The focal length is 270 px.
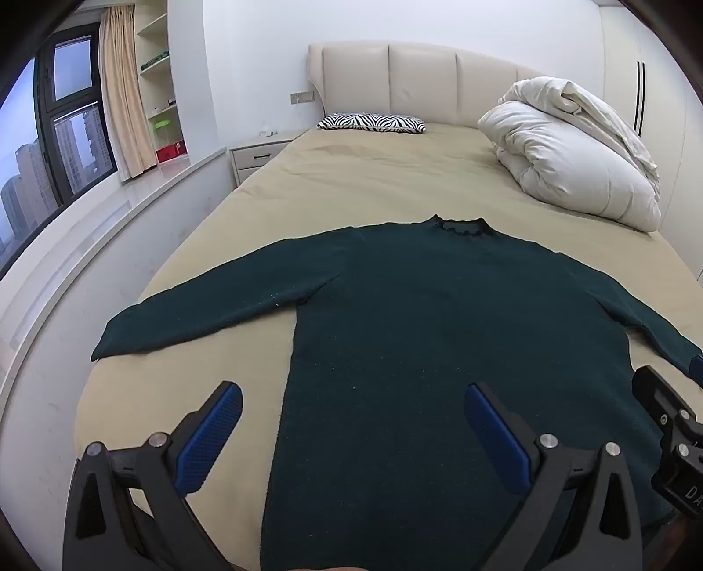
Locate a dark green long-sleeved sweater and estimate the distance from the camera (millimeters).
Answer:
(418, 316), 289 millimeters

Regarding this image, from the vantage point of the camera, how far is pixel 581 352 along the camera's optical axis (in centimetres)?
23.5

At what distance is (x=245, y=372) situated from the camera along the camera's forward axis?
24.8cm

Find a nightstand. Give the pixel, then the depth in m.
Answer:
[255,156], 1.557 m

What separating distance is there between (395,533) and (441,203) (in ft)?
1.80

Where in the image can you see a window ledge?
(110,229)

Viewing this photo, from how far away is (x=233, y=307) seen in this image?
0.30m

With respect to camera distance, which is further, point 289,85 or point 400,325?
point 289,85

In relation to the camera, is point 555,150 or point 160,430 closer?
point 160,430

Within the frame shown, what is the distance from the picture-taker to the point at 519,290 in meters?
0.31

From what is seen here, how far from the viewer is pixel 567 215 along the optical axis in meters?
0.50

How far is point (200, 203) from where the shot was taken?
139.3 centimetres

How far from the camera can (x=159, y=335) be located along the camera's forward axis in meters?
0.27

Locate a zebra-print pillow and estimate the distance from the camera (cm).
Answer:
(374, 121), 119.8 cm

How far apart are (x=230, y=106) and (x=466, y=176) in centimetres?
178.2

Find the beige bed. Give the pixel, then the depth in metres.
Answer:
(351,185), 0.585 metres

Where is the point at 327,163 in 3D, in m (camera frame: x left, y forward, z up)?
(0.072, 0.735, 0.436)

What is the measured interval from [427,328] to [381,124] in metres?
1.35

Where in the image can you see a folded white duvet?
[576, 149]

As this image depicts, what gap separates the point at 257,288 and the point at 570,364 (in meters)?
0.39

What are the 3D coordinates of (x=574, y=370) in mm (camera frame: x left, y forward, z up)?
(-249, 220, -71)

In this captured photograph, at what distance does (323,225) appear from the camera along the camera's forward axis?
1.464ft

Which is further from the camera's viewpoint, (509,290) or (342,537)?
(509,290)
